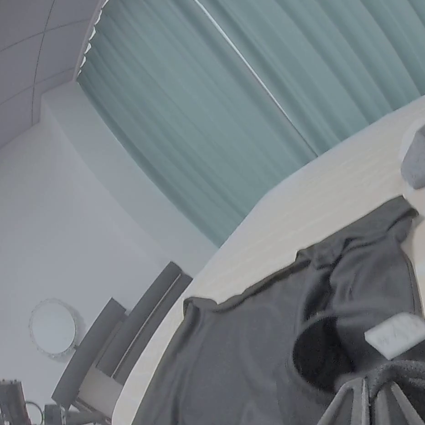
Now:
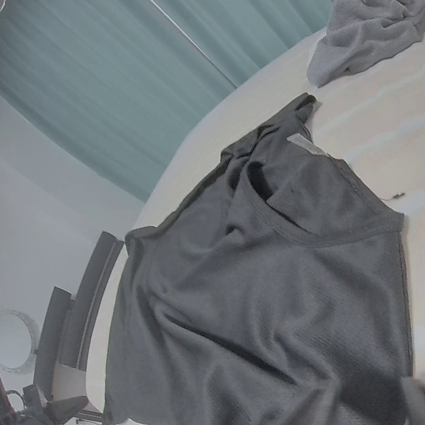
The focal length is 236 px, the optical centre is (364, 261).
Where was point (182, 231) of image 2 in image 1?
[243, 327]
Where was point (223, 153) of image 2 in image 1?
[299, 253]
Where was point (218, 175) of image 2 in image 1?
[290, 272]
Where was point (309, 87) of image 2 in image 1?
[403, 186]
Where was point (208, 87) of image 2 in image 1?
[290, 151]
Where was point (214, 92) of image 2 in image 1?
[295, 157]
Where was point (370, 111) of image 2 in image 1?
out of view
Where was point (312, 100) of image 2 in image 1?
[412, 212]
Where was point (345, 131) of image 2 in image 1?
out of view
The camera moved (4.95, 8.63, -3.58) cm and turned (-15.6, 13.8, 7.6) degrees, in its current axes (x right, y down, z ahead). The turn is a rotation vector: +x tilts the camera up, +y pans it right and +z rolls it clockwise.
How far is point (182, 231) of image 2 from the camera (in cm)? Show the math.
In image 1: (243, 327)
Lens distortion: too large to triangulate
Estimated depth ≈ 30.9 cm
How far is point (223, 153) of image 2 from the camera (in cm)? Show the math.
In image 1: (299, 253)
Lens distortion: too large to triangulate
Estimated depth ≈ 30.3 cm
